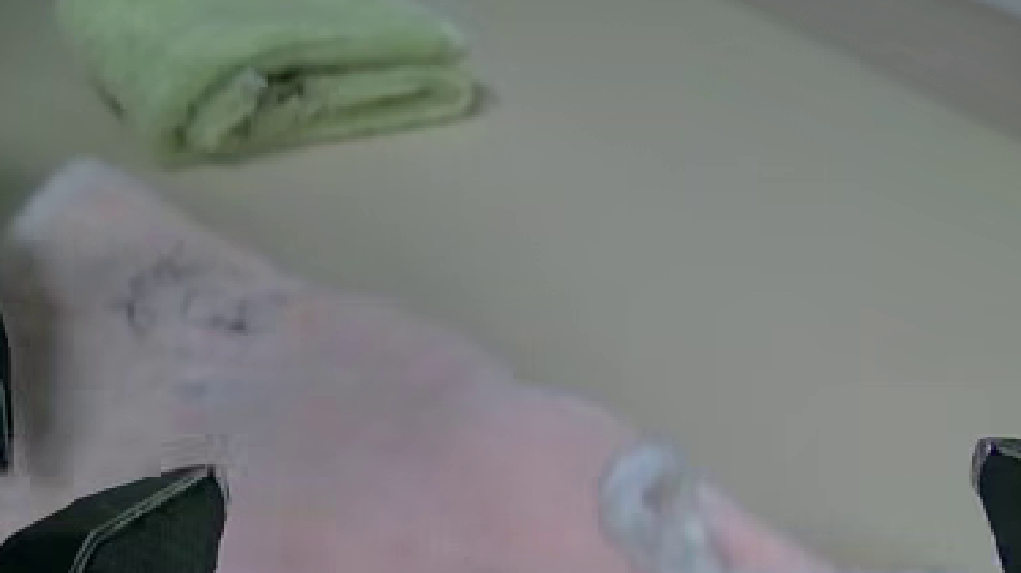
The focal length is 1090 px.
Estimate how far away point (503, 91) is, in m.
0.53
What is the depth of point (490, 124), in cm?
49.6
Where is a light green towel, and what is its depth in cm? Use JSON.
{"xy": [227, 50], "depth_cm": 42.0}
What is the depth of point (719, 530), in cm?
26.2
